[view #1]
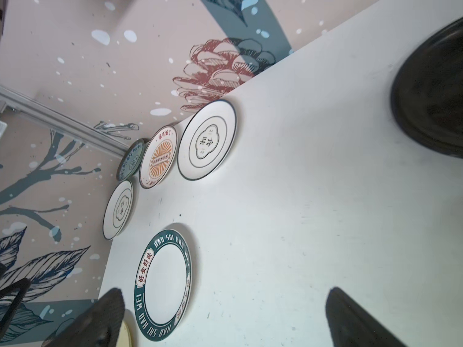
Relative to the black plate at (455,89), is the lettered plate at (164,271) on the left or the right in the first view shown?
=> left
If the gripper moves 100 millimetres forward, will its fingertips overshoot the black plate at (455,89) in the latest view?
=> no
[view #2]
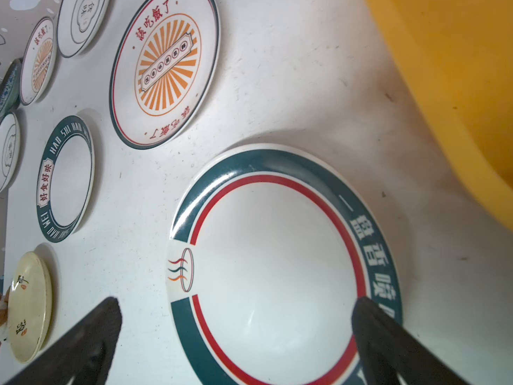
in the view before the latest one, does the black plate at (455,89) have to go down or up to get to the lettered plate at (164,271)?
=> down
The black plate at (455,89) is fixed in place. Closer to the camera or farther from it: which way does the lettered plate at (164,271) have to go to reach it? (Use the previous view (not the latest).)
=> closer
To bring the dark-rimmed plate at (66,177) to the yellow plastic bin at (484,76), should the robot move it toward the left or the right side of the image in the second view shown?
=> right
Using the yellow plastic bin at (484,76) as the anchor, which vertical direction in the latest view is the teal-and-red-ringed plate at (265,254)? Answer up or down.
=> down
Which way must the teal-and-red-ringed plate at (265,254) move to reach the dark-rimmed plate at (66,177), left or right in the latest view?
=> left
